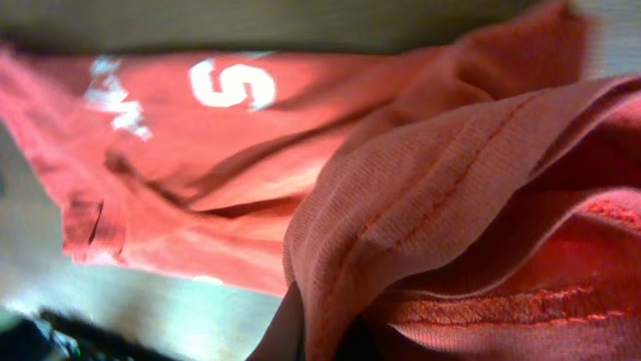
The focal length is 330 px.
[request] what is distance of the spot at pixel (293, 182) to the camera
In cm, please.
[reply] Approx. 22.0 cm
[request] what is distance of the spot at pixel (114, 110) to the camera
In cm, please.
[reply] Approx. 25.4 cm
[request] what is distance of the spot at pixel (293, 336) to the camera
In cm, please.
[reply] Approx. 6.2 cm
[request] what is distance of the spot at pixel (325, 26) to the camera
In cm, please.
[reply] Approx. 17.7 cm
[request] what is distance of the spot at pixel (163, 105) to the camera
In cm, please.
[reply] Approx. 23.2 cm
